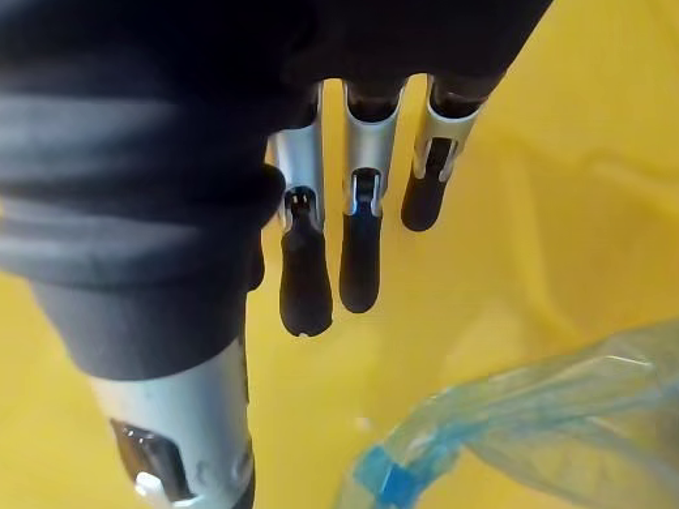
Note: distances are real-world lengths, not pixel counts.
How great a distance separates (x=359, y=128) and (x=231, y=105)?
0.224ft

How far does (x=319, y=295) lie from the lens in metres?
0.12

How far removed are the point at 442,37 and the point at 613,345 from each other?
11.0 centimetres

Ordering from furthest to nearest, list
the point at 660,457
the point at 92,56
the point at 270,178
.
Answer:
the point at 660,457
the point at 270,178
the point at 92,56

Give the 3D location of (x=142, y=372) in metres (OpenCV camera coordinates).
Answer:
(-0.029, 0.017, 0.055)

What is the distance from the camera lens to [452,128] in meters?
0.11

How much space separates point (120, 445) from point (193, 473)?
0.045ft

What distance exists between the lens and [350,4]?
0.05 meters

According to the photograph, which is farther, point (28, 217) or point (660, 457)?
point (660, 457)

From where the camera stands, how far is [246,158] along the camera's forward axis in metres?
0.05

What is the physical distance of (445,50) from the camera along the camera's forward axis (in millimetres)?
67

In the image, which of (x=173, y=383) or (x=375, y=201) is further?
(x=375, y=201)

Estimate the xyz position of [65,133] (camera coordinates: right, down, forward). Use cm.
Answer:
(-3.2, -1.4, 4.4)

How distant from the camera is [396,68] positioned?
69mm

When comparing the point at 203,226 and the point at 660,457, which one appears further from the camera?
the point at 660,457

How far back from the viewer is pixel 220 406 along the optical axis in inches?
2.49

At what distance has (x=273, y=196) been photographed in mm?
61

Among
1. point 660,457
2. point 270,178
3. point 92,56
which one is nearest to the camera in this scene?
point 92,56

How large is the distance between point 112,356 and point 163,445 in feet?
0.06

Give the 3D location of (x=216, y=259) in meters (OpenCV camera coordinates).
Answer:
(-0.017, 0.001, 0.054)

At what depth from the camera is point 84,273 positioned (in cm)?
4.9

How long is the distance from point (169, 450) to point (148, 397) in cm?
1.1

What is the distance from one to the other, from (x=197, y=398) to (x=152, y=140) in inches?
1.52
